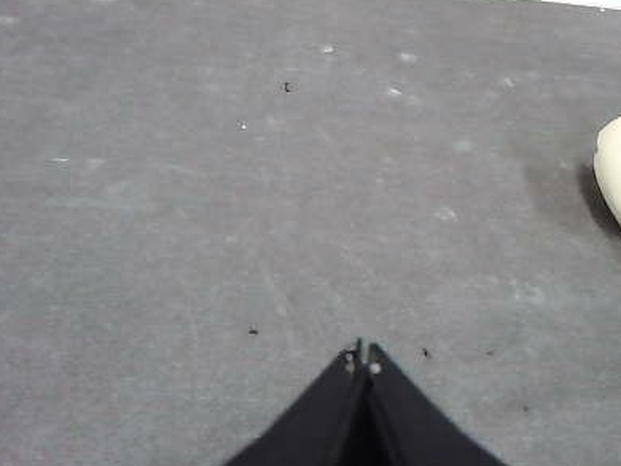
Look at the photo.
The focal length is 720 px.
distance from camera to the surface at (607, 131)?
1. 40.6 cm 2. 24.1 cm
1.
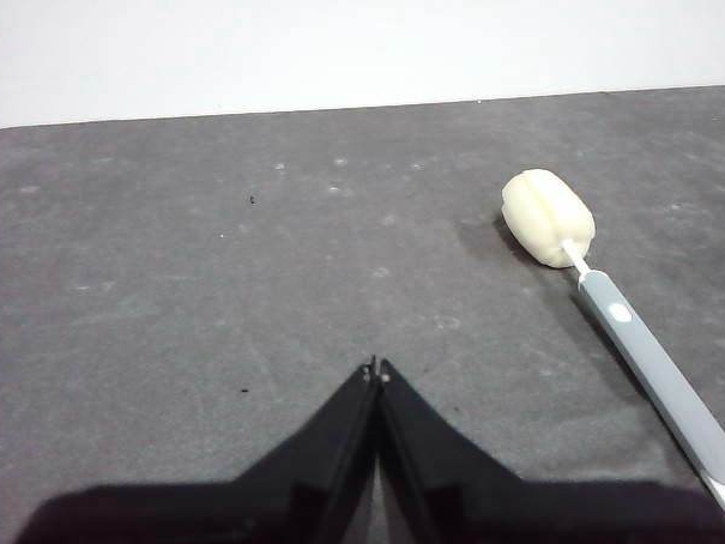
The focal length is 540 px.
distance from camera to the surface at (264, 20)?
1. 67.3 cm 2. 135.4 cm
1.
